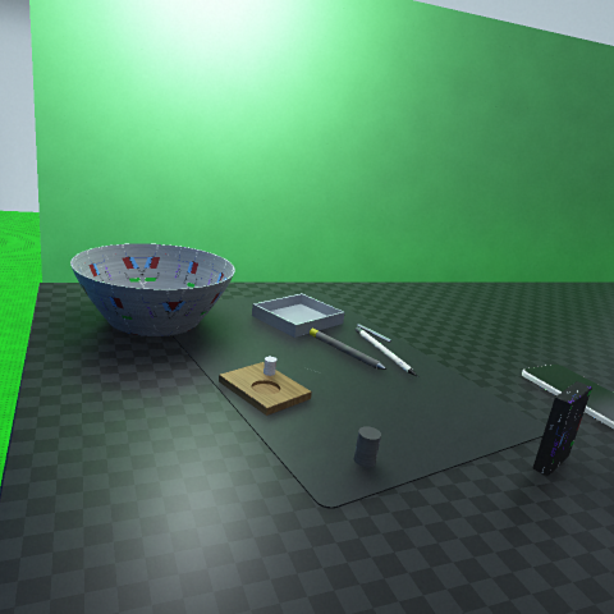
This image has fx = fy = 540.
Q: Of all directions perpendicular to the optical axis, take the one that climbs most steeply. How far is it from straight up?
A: ~20 deg
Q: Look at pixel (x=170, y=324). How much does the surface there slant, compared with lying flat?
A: ~56 deg
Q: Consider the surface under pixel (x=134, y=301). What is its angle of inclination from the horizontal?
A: ~65 deg
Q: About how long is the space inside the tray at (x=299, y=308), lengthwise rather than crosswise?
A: ~4 inches
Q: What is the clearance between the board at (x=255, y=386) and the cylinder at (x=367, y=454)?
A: ~4 inches
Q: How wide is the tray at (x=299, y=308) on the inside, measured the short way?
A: ~3 inches
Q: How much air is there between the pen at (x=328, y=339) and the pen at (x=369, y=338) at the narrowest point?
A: ~1 inch
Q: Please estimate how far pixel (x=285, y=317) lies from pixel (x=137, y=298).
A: ~9 inches
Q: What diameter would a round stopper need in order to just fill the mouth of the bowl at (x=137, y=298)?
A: ~8 inches
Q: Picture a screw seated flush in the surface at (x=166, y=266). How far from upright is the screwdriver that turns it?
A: ~61 deg
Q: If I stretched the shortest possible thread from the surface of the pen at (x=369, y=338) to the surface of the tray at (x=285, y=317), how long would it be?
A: ~1 inch
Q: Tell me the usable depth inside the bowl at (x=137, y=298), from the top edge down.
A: ~3 inches
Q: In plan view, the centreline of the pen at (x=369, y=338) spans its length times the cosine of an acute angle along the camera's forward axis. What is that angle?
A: ~28 deg
